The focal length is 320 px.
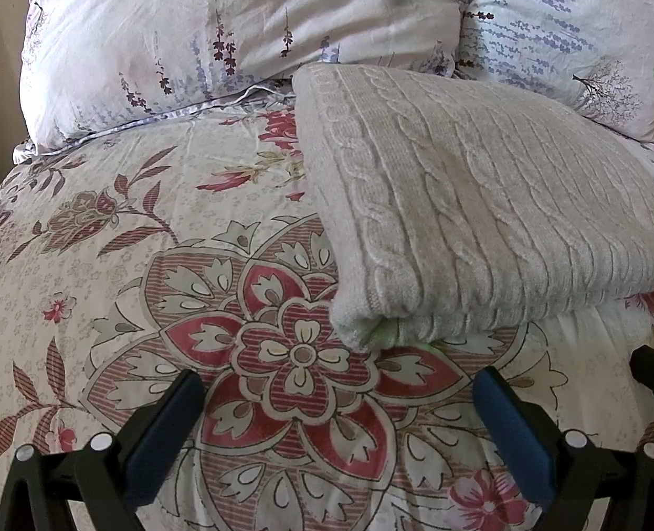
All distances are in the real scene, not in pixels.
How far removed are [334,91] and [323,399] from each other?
0.143 metres

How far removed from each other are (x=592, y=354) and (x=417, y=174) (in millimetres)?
114

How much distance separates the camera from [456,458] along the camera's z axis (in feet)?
0.289

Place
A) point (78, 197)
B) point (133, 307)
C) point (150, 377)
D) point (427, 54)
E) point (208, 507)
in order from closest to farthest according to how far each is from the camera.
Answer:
1. point (208, 507)
2. point (150, 377)
3. point (133, 307)
4. point (78, 197)
5. point (427, 54)

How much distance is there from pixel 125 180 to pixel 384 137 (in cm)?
20.7

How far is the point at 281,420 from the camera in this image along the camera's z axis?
100mm

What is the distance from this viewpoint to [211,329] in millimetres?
125

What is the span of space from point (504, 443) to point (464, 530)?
3.4 centimetres

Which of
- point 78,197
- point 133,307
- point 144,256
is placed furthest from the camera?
point 78,197

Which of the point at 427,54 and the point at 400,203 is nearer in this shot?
the point at 400,203

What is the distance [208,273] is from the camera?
145 mm

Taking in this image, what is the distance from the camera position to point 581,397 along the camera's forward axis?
0.095m

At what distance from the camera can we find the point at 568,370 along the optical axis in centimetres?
10.3

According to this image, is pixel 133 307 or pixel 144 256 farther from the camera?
pixel 144 256

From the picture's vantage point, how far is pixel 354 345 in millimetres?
106

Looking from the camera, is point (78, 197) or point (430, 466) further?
point (78, 197)

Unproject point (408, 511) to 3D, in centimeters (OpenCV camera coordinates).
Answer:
(2.5, 7.8, 7.8)

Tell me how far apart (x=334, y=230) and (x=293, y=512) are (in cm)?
9.6

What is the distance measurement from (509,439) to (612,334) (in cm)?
10.0

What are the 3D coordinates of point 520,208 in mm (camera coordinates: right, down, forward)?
(77, -24, 111)

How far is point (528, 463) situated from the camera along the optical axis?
60 millimetres

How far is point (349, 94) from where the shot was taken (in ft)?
0.478

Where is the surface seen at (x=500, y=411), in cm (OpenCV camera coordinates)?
(5.3, 4.4, 8.1)
